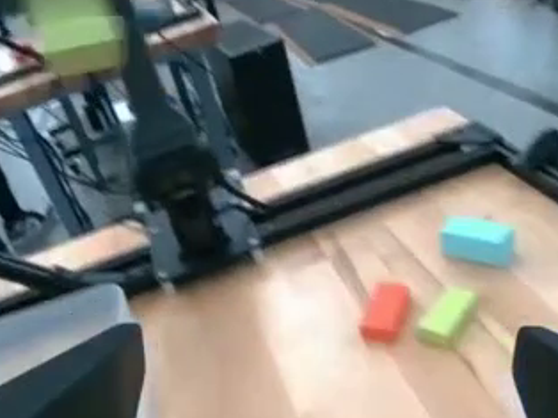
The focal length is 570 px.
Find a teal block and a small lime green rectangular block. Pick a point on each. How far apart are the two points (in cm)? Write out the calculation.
Teal block: pixel (478, 241), depth ≈ 53.5 cm
Small lime green rectangular block: pixel (443, 319), depth ≈ 48.4 cm
Gap in the image plane ≈ 8.4 cm
Depth gap = 53.5 - 48.4 = 5.1 cm
Straight-line distance = sqrt(gap in the image plane^2 + depth gap^2) = sqrt(8.4^2 + 5.1^2) = 9.8 cm
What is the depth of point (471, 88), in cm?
286.7
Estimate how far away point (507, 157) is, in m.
0.66
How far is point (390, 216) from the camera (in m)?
0.65
